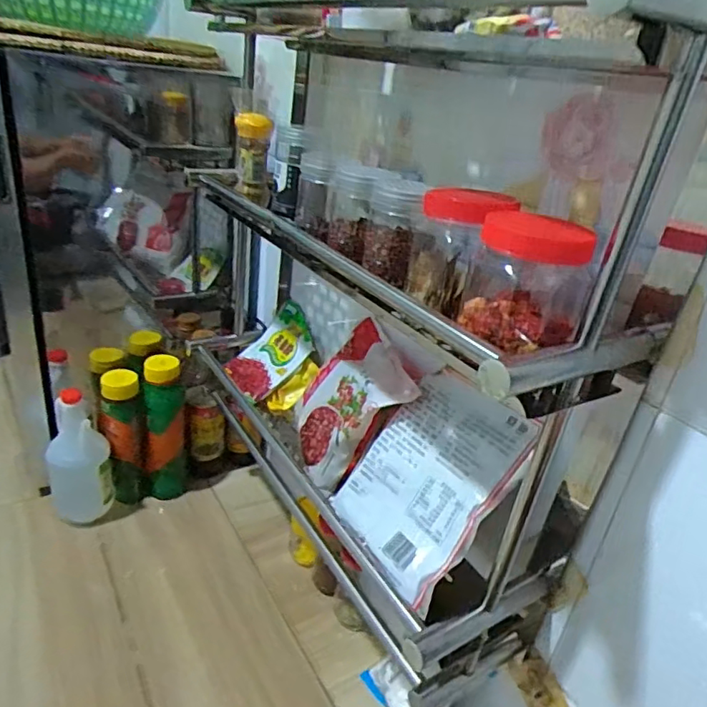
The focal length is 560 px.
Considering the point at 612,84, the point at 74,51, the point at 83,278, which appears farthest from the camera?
the point at 83,278

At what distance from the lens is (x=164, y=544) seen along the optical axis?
2.802ft

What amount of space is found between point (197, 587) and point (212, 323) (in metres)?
0.426

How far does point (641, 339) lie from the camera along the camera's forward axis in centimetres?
39.9

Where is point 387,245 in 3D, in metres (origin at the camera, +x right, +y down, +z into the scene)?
(0.027, -0.087, 0.450)

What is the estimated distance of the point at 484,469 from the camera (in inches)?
19.97

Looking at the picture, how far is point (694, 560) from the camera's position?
40.1 cm

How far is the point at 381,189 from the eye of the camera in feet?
1.481

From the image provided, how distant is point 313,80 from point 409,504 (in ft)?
1.743

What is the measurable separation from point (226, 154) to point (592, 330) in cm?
72.7

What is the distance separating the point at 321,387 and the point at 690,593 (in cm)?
40.8

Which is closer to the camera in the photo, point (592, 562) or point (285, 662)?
point (592, 562)

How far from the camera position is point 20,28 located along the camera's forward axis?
2.208ft

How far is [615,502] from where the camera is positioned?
17.55 inches

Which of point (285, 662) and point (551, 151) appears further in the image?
point (285, 662)

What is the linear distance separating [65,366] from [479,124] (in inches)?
28.48

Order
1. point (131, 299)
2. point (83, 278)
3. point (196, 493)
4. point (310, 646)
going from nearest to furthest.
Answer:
point (310, 646), point (196, 493), point (83, 278), point (131, 299)

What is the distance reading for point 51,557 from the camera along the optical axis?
83.7 cm

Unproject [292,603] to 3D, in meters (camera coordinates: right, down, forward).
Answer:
(-0.086, 0.353, 0.790)

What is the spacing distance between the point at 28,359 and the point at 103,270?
311mm

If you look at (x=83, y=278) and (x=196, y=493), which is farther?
(x=83, y=278)

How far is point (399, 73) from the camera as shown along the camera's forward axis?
573 mm

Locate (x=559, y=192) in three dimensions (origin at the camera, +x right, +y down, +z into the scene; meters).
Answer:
(0.163, -0.127, 0.442)
